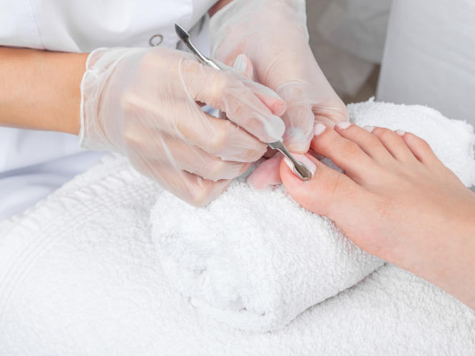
The longest visible dimension of the folded towel at pixel (284, 237) is 27 centimeters.
The span of the transparent latex glove at pixel (175, 118) from edge to edge is 11 centimeters.
The folded towel at pixel (284, 237) is roughly 12 centimeters across.
